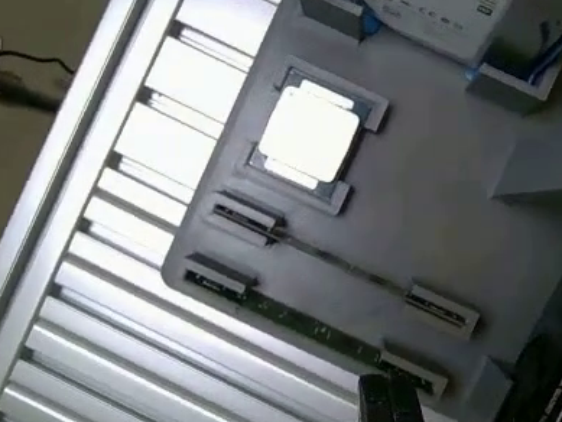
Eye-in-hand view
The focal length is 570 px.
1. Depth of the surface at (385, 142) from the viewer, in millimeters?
295 mm
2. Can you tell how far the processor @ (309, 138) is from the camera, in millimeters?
287 mm
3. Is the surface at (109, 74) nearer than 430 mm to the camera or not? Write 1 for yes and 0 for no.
1
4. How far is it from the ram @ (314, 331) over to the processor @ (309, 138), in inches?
3.8 in
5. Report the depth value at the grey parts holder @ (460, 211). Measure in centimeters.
28.8 cm
